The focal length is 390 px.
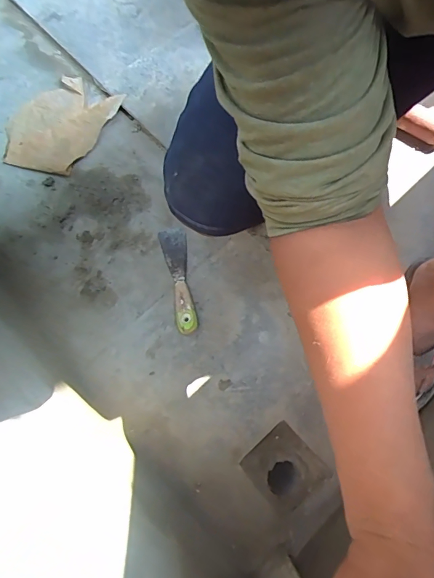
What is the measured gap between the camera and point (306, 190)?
25.1 cm

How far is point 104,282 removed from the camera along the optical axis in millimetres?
631

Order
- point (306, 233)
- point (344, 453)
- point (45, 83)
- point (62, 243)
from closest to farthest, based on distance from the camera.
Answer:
1. point (344, 453)
2. point (306, 233)
3. point (62, 243)
4. point (45, 83)

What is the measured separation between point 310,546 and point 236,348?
0.289m

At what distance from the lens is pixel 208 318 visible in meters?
0.622

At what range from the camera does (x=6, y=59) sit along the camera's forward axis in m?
0.764

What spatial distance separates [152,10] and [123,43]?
0.320 ft

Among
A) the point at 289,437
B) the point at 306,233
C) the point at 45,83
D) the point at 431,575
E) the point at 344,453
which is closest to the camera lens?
the point at 431,575

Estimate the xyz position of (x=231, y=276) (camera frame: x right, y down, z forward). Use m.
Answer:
(0.025, -0.021, 0.650)

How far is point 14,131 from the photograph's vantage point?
0.699 meters

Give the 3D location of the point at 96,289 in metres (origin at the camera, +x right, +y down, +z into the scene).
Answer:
(-0.194, 0.002, 0.624)

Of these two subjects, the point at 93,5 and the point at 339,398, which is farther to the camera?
the point at 93,5

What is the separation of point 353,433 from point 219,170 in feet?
0.911

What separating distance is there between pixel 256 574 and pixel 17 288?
0.523 m

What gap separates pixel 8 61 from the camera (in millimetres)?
764

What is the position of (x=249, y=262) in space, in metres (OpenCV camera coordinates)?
(0.056, -0.046, 0.659)

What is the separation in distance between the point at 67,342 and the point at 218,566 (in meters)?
0.378

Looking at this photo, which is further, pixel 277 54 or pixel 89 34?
pixel 89 34

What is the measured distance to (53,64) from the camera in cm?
75.2

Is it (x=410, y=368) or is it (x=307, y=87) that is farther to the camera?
(x=410, y=368)

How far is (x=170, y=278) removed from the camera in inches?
25.02

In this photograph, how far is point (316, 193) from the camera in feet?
0.829

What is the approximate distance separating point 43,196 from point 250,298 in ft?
1.305
